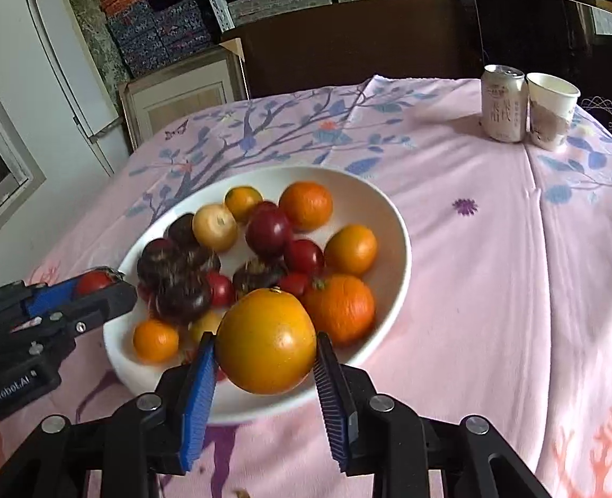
Is the spot at [41, 251] in front of the orange near [265, 347], as seen from the camera?
=> No.
Give the depth of the tabletop near [502, 269] relative to the camera. Reply in plain English.
=> I'd estimate 23 cm.
What's the range from the camera to the spot at [531, 267]? Reply in plain English.
=> The spot at [531, 267] sits about 22 cm away.
From where the camera sits, does the spot at [320, 108] lie nearer than the spot at [417, 255]?
=> No.
Out of the spot at [529, 155] and the spot at [317, 63], which is closer in? Reply in plain English.
=> The spot at [529, 155] is nearer the lens.
What's the distance from my viewpoint to the spot at [254, 428]? Reply in plain English.
=> About 19 cm.
How far is the tabletop near [502, 269] located from the orange near [265, 347]? Reply in plain English.
=> Close to 21 cm.
